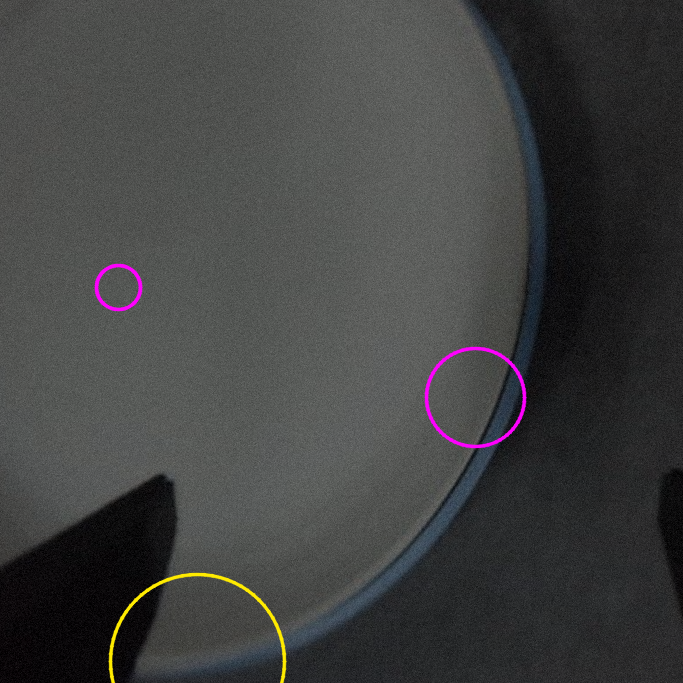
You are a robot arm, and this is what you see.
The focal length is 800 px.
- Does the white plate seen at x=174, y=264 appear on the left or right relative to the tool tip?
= left
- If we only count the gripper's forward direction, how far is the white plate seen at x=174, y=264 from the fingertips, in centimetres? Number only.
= 11.7
